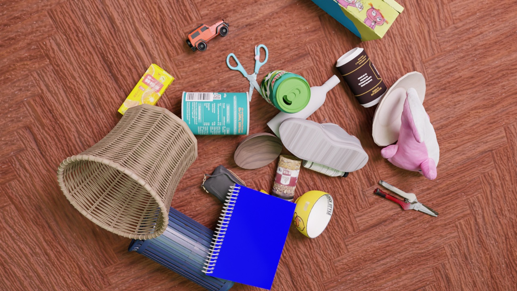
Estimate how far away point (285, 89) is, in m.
0.776
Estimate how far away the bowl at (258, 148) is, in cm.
88.4
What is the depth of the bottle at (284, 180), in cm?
91.3
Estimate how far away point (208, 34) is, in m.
0.799
